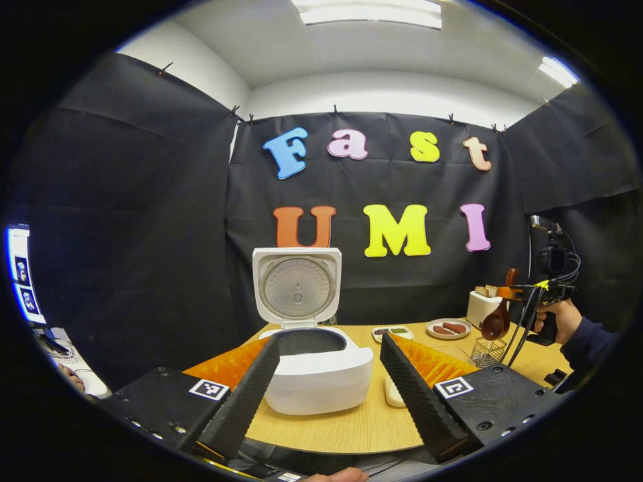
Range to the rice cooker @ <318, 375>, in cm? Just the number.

26.5

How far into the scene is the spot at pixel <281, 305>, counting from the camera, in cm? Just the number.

53.5

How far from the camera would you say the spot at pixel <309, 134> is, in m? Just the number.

1.061

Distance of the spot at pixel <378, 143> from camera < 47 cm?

nope

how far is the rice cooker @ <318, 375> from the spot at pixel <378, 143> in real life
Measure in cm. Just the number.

116.5

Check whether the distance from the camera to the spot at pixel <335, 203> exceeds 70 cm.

yep

